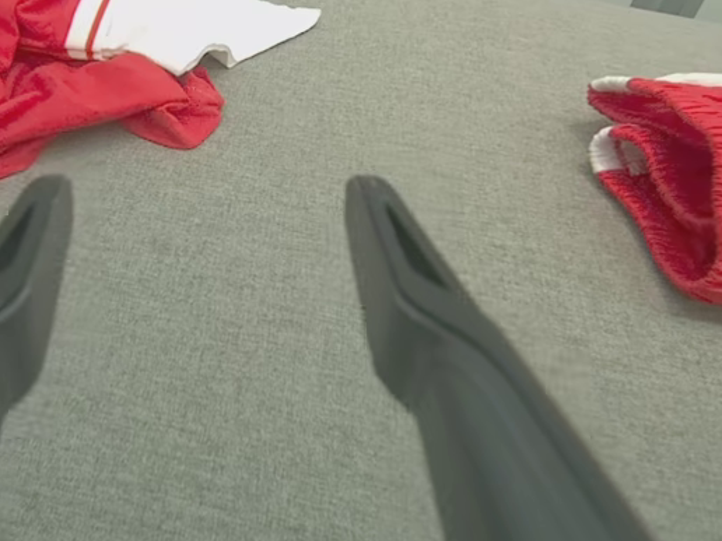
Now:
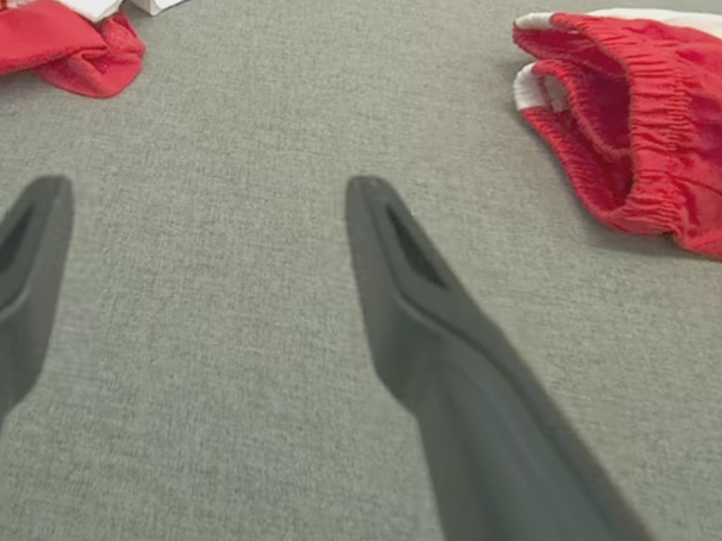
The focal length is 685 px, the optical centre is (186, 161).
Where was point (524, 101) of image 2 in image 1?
[600, 163]
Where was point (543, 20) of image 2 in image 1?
[620, 84]
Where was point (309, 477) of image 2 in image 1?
[395, 538]
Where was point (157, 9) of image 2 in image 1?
[233, 61]
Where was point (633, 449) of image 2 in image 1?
[718, 524]
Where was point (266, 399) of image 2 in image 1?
[351, 457]
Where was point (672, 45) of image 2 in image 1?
out of view
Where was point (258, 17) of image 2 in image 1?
[331, 72]
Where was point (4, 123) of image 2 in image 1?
[92, 172]
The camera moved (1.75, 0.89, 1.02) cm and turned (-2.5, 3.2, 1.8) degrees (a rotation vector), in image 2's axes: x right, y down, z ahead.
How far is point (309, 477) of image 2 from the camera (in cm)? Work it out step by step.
Match in image 1: (395, 538)
Lens distortion: small
Without the rotation = (395, 538) rotated by (2.5, -3.2, -1.8) degrees = (360, 489)
Shift in x = 360 - 309 = 51 px
Pixels from centre = 360 - 186 = 174 px
Depth = (focal length * move right - pixels from centre * move ahead) / shift = (685 * 1.75 - 174 * 1.02) / 51 = (1198.75 - 177.48) / 51 = 1021.27 / 51 = 20.0 cm
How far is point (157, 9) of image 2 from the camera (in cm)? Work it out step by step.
Match in image 1: (233, 61)
Lens distortion: small
Without the rotation = (233, 61) rotated by (2.5, -3.2, -1.8) degrees = (191, 30)
Shift in x = 191 - 157 = 34 px
Pixels from centre = 191 - 186 = 5 px
Depth = (focal length * move right - pixels from centre * move ahead) / shift = (685 * 1.75 - 5 * 1.02) / 34 = (1198.75 - 5.1) / 34 = 1193.65 / 34 = 35.1 cm
